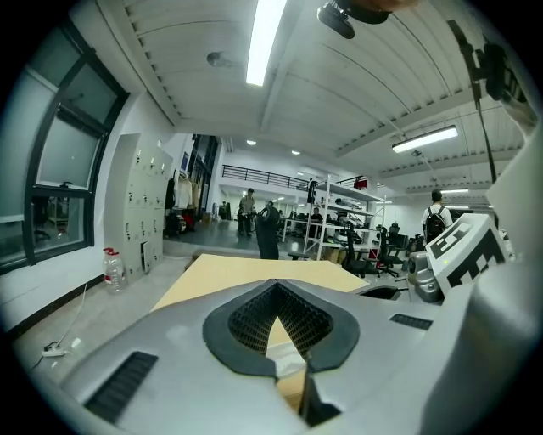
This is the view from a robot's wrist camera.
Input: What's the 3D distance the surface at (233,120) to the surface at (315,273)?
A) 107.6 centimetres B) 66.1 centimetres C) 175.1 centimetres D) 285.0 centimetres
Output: D
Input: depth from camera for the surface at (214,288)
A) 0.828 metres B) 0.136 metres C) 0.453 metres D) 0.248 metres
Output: C
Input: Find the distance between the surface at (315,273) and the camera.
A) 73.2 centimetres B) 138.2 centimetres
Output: A
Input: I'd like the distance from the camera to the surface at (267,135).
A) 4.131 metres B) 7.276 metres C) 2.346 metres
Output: C
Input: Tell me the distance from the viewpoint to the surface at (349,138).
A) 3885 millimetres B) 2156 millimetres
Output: B
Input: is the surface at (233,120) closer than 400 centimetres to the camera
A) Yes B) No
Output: A
